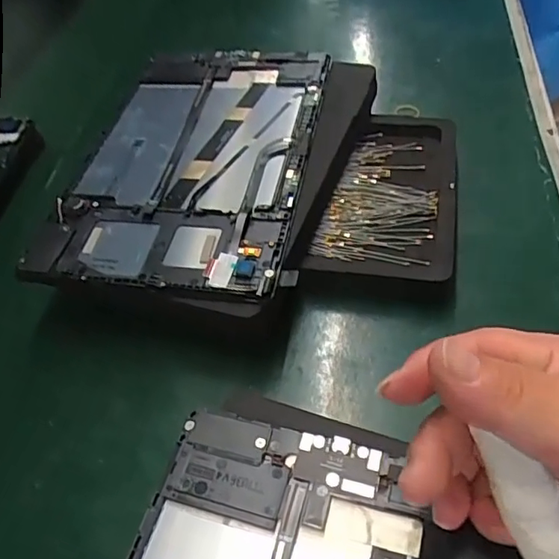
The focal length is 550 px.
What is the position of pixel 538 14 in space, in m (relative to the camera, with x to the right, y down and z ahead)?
(0.359, -0.367, 0.756)

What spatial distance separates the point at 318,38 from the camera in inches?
35.89

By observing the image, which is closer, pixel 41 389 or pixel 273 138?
pixel 41 389

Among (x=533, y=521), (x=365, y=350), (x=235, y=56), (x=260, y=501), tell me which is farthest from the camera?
(x=235, y=56)

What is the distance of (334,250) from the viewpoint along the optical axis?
334mm

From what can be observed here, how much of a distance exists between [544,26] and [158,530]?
0.834 metres

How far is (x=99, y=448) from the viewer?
0.937ft

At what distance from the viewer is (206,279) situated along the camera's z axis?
0.946 ft

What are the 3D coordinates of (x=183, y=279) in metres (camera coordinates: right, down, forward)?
(-0.052, 0.000, 0.293)

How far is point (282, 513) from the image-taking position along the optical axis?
231 mm

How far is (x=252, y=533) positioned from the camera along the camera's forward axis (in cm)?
22.7

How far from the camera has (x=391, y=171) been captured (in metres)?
0.382

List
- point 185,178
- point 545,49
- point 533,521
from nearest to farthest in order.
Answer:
point 533,521 → point 185,178 → point 545,49

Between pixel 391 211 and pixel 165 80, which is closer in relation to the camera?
pixel 391 211

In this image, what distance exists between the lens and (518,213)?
36.3 centimetres

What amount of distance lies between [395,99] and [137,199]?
0.247 m

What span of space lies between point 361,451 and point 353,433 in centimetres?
1.1

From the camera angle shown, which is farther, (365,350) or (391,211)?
(391,211)

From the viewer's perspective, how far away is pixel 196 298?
0.285 m

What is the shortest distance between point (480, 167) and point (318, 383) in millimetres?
200

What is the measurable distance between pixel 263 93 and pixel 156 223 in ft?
0.478

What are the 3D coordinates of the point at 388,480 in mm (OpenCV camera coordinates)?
(47, 86, 233)

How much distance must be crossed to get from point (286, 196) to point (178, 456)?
15.9 centimetres
